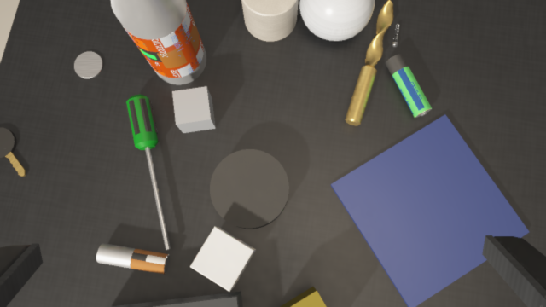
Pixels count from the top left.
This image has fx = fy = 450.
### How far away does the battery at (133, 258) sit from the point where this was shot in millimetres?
around 319 mm

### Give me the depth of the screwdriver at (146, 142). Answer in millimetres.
around 334 mm

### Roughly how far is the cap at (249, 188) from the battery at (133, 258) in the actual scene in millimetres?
around 97 mm

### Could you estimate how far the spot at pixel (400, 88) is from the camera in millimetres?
around 348 mm

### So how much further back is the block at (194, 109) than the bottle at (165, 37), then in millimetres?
around 47 mm

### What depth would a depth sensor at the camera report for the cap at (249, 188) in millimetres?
around 324 mm

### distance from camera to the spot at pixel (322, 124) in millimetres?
around 352 mm

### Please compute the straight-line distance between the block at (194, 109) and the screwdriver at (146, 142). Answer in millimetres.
around 44 mm

